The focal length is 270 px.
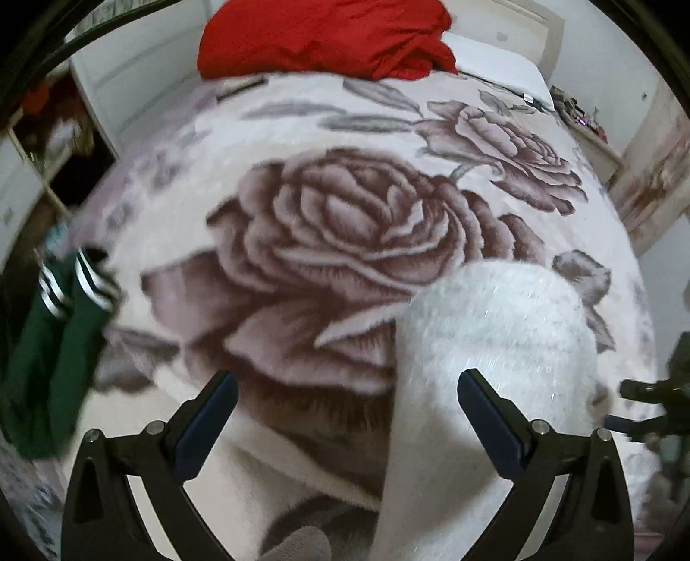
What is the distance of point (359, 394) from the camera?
226 millimetres

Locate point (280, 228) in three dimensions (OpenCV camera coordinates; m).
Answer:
(-0.078, -0.077, 0.302)

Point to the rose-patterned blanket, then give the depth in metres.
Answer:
(345, 225), 0.311 metres

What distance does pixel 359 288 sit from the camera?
0.904 ft

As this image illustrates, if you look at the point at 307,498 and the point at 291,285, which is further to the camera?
the point at 291,285

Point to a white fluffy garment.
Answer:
(495, 337)

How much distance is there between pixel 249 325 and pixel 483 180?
0.422 m

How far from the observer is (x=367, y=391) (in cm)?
22.8

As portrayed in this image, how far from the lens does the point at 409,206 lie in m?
0.335

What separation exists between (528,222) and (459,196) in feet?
0.432

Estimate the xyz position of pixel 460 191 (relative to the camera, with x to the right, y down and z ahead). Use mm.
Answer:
(177, -158, 361)

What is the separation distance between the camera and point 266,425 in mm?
208

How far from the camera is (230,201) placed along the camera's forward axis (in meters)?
0.321

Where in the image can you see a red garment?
(324, 39)

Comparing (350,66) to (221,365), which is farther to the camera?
(350,66)

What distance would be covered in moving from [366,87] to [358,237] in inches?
19.62

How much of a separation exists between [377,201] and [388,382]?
8.94 inches

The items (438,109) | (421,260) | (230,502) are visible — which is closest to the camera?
(230,502)

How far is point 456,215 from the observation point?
336 millimetres

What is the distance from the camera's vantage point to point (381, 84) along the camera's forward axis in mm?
533
